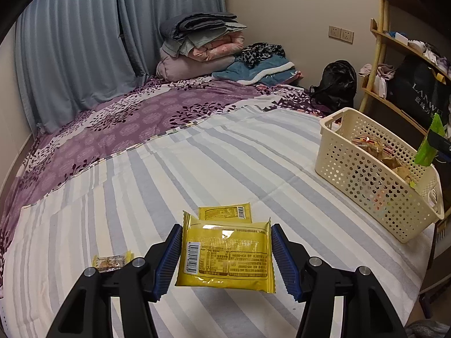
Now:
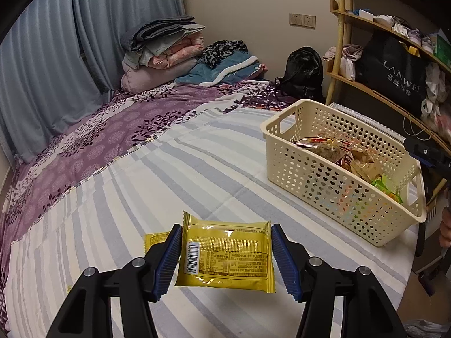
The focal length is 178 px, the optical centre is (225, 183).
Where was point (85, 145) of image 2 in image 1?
[117, 122]
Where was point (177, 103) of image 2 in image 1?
[215, 95]
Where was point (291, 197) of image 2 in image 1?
[336, 190]
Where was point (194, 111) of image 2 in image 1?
[234, 105]
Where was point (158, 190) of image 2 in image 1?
[210, 169]
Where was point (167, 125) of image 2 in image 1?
[208, 114]
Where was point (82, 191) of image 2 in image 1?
[113, 163]
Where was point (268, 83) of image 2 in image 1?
[303, 90]
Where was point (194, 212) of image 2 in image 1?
[251, 193]
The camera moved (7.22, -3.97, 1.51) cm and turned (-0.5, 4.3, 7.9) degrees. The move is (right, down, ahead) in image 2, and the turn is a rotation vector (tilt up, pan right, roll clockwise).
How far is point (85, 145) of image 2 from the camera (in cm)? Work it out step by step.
Same point in image 1: (117, 122)
Lens distortion: too large to triangulate
Estimated depth ≈ 66.5 cm
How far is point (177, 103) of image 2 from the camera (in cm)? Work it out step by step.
Same point in image 1: (215, 95)
Lens distortion: too large to triangulate
Estimated depth ≈ 84.6 cm
